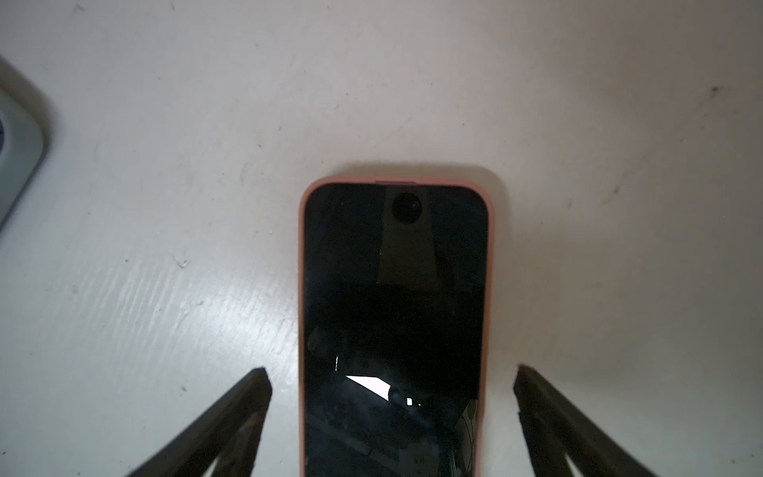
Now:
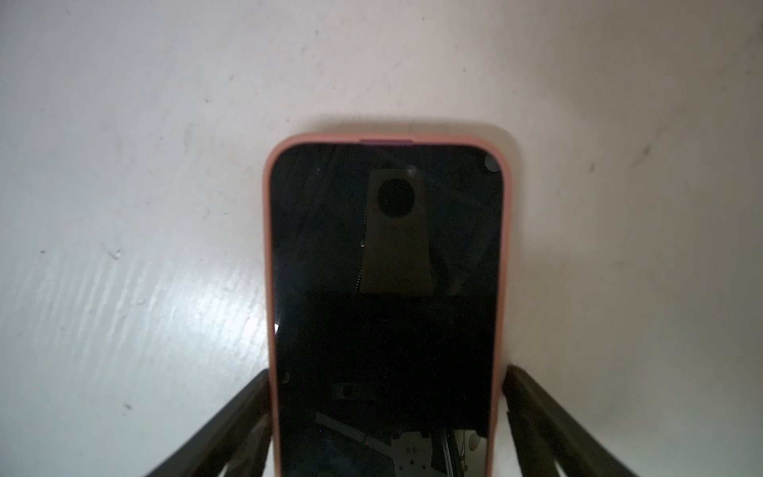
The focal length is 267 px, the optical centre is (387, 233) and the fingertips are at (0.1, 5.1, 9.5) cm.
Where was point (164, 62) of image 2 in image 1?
[228, 116]
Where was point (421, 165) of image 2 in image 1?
[426, 188]
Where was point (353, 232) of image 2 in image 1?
[372, 243]
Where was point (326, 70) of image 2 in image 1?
[353, 123]
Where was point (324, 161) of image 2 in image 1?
[348, 193]
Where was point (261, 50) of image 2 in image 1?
[303, 108]
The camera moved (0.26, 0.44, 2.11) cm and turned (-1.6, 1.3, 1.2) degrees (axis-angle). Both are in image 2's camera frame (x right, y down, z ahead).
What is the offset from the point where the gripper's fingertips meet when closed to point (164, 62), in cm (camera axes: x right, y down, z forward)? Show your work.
Same point in image 1: (228, 116)
Lens distortion: small
Corrected for the turn = (228, 116) rotated by (1.6, -1.3, -1.2) degrees = (215, 109)
Parallax in x = 215 - 164 = 51 px
Pixels from centre = 215 - 387 = -172 px
Depth = (focal length * move right - pixels from centre * move ahead) / parallax = (267 * 0.26 - (-172) * 2.11) / 51 = (69.42 - (-362.92)) / 51 = 432.34 / 51 = 8.5 cm
Right of the camera ~ -7.1 cm
Down from the camera ~ -5.1 cm
From the fingertips = (right, down, depth) - fingertips = (-7.1, -5.1, 8.5) - (0.1, 5.1, 9.5) = (-7.2, -10.2, -1.0) cm
Is that point where the fingertips would close? no
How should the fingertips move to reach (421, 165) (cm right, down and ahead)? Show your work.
Same point in image 1: (426, 188)
Lens distortion: small, but non-square pixels can throw off triangulation
Depth ~ 7.9 cm
Right of the camera = (x - centre x) * depth / focal length = (421 - 387) * 7.9 / 267 = 1.0 cm
Down from the camera = (y - centre y) * depth / focal length = (165 - 233) * 7.9 / 267 = -2.0 cm
From the fingertips = (right, down, depth) - fingertips = (1.0, -2.0, 7.9) - (0.1, 5.1, 9.5) = (0.9, -7.1, -1.6) cm
Is that point where the fingertips would close? no
